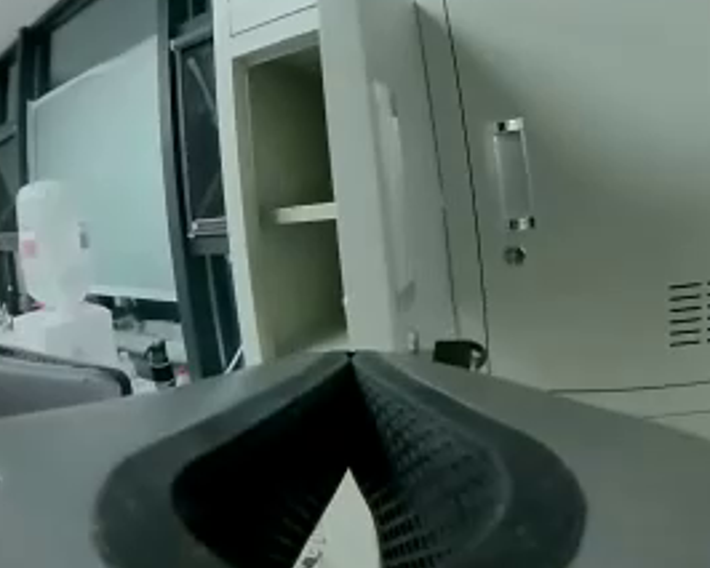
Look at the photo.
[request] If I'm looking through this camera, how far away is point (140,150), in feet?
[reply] 5.7
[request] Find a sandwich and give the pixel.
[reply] not in the image
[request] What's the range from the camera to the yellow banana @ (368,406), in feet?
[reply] not in view
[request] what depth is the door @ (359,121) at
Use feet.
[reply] 0.5
